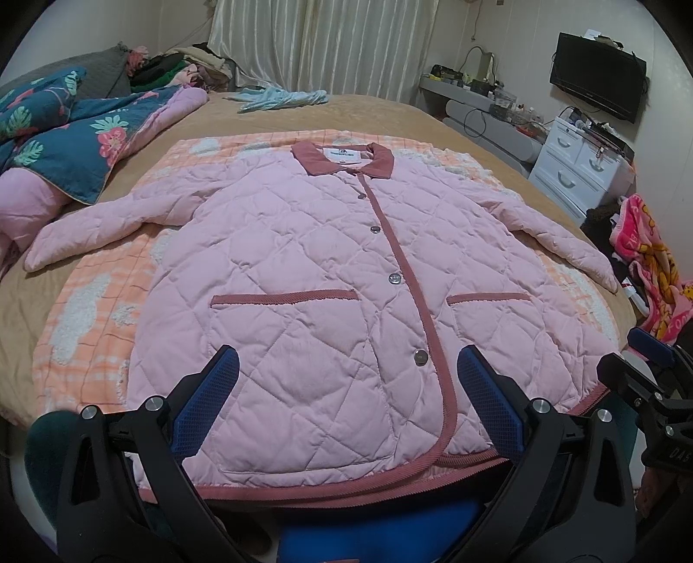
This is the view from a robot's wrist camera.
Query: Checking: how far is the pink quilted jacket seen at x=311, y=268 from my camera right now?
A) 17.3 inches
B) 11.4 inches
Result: B) 11.4 inches
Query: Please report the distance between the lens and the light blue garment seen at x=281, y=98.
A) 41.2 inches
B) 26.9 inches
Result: A) 41.2 inches
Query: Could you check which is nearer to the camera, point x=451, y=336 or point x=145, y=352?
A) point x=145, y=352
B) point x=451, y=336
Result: A) point x=145, y=352
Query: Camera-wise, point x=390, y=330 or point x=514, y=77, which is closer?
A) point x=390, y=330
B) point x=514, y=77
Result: A) point x=390, y=330
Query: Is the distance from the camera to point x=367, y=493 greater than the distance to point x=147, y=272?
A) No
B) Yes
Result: A) No
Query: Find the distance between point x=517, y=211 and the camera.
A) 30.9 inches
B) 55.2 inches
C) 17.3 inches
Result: C) 17.3 inches
